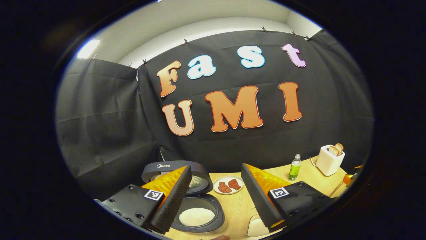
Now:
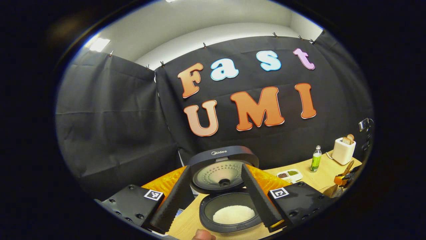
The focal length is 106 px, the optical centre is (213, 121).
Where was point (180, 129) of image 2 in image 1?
[160, 128]
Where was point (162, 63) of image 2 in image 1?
[144, 61]
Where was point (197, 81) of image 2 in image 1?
[174, 80]
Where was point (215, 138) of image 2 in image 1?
[192, 138]
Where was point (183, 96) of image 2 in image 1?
[161, 95]
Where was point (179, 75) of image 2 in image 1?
[158, 73]
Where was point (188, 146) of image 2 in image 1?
[168, 144]
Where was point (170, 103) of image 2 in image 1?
[151, 101]
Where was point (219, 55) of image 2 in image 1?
[198, 51]
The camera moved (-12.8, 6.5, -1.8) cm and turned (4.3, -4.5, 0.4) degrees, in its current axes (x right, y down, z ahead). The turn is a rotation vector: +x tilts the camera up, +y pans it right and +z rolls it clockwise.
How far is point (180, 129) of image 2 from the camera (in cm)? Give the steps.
Same point in image 1: (160, 128)
Lens distortion: too large to triangulate
Depth by eye ~ 105.0 cm
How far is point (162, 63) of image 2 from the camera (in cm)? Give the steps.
Same point in image 1: (144, 61)
Lens distortion: too large to triangulate
Depth by eye ~ 108.1 cm
